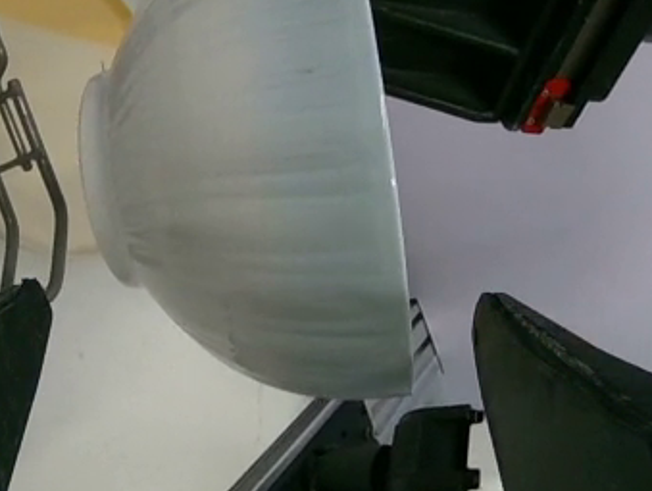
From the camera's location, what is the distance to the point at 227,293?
0.146 metres

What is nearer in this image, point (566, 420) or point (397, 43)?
point (566, 420)

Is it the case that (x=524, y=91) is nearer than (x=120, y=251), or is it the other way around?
(x=120, y=251)

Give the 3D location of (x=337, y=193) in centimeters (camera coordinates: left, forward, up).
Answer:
(-0.2, 13.0, 0.9)

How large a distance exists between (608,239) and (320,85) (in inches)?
26.62

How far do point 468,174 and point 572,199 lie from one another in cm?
10.4

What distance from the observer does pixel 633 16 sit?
20.0 cm

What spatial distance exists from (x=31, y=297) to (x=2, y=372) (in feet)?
0.063

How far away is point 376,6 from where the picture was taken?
0.207m

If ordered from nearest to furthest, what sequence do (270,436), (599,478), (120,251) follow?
(599,478) → (120,251) → (270,436)

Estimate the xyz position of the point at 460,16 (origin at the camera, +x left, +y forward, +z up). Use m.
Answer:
(-0.038, 0.214, 0.065)

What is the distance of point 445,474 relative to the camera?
0.507m

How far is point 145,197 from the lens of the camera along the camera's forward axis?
0.490ft

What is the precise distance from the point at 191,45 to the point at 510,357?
79 millimetres

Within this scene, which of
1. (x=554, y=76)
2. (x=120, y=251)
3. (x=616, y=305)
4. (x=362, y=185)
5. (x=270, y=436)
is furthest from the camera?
(x=616, y=305)

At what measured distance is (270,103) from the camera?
0.130 m

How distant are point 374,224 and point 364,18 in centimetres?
3.5

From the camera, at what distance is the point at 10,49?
43.1cm

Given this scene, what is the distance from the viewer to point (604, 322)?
2.541 feet

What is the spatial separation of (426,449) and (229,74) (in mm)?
436

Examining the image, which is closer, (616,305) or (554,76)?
(554,76)

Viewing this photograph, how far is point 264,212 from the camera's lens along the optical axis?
0.441ft

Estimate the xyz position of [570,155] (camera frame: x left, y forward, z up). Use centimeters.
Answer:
(-23.4, 73.3, 8.8)
